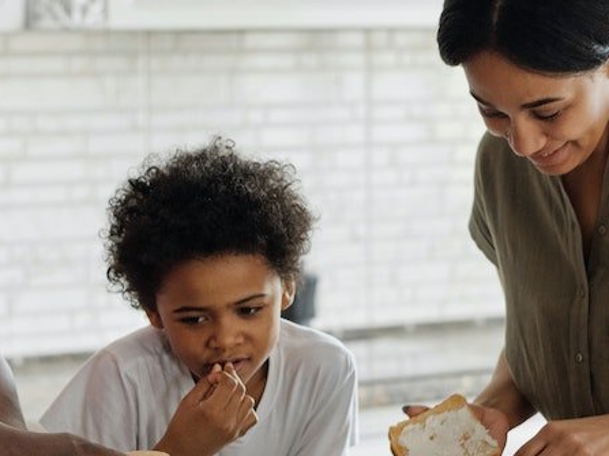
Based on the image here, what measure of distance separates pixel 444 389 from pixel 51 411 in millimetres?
1458

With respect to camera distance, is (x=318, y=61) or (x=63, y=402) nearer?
(x=63, y=402)

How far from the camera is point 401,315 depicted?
4.23 meters

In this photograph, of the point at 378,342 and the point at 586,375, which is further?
the point at 378,342

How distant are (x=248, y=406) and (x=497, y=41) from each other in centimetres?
48

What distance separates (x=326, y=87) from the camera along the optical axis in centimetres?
404

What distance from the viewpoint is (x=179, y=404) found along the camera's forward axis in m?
2.14

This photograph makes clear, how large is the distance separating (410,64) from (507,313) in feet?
6.22

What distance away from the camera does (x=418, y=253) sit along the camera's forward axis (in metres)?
4.23

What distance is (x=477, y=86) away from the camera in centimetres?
199

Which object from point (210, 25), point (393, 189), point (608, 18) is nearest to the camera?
point (608, 18)

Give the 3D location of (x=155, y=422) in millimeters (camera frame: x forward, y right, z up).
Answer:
(2275, -184, -242)

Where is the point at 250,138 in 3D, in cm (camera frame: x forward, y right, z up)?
(396, -12, 19)

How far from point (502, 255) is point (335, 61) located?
1780 mm

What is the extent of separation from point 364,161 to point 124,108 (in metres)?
0.60

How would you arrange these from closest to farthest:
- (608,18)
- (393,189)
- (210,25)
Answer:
(608,18), (210,25), (393,189)

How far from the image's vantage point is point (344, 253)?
13.5ft

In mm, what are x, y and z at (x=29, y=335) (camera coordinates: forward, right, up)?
(3799, -569, -223)

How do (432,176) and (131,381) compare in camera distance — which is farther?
(432,176)

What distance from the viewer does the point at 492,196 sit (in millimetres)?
2308

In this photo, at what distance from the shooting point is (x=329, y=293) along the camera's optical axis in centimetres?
412

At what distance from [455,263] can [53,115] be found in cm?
106

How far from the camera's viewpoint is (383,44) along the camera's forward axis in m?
4.10
